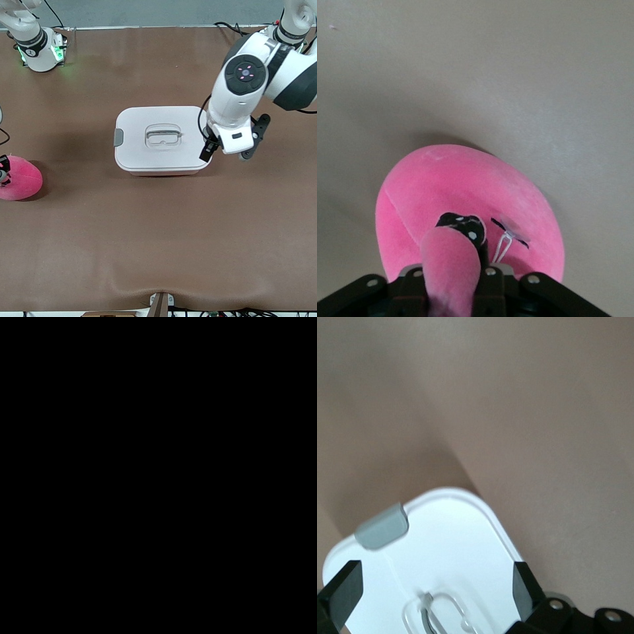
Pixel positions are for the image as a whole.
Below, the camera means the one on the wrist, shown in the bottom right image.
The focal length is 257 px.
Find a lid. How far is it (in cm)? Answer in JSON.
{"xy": [458, 542], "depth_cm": 28.7}
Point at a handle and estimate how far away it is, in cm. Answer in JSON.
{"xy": [426, 620], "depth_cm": 30.1}
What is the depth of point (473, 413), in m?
0.409
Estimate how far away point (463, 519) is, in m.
0.282
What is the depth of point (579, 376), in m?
0.387
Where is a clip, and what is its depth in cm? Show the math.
Location: (381, 526)
Endpoints: (375, 516), (391, 542)
Size in pixels = sqrt((391 - 375)**2 + (542 - 516)**2) = 31 px
Real size ~ 3.6 cm
Distance from the camera = focal length * real size / size in pixels = 257 * 3.6 / 31 = 29.8 cm
